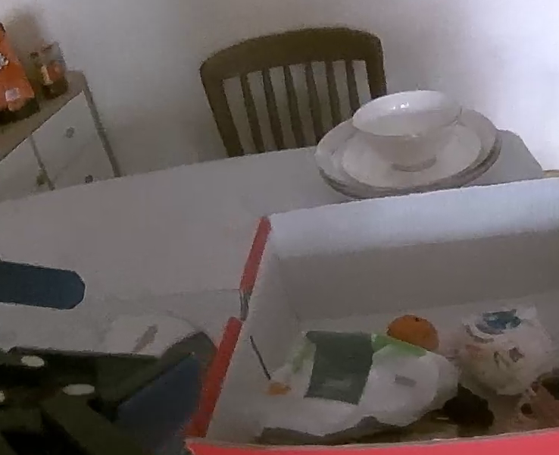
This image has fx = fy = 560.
1. How far off is point (229, 81) from whoever took this picture?
137.6cm.
2. If I'm looking through this camera, how far away is point (101, 334)?
53.8cm.
3. Tell me the distance between the camera and point (429, 249).
41.3cm.
